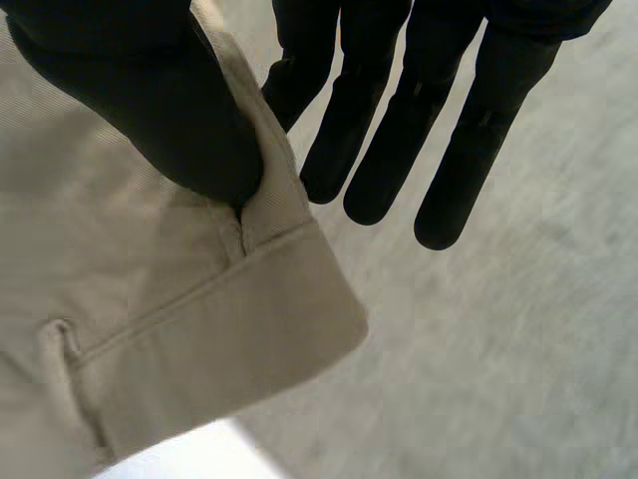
How much distance separates the camera from point (469, 432), in cm?
=> 56 centimeters
Assess if point (562, 204) is at a larger distance from the camera than point (330, 213). (yes/no)
=> no
Please compare point (325, 225) and point (569, 385) and say which is nearer to the camera.
=> point (569, 385)
What's the depth of point (277, 448) in this frame, in cm?
=> 66 centimeters
So how far is point (569, 385) from point (562, 204), in cm?
=> 26 centimeters
